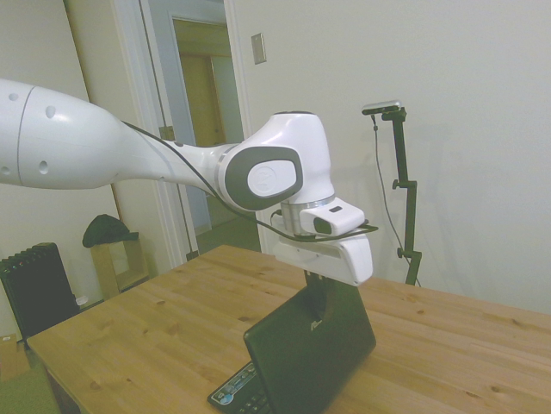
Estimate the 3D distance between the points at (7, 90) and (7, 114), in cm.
2.9
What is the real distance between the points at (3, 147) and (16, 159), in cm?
1.6
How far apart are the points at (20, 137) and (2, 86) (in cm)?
5.0
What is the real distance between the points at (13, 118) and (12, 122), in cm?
0.3
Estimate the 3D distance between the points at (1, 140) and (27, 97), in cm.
5.4
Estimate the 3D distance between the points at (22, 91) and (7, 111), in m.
0.029
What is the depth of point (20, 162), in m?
0.347
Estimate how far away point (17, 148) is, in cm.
33.1
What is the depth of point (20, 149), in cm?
34.0
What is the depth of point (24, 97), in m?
0.331
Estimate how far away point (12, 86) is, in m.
0.334
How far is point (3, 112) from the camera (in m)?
0.318
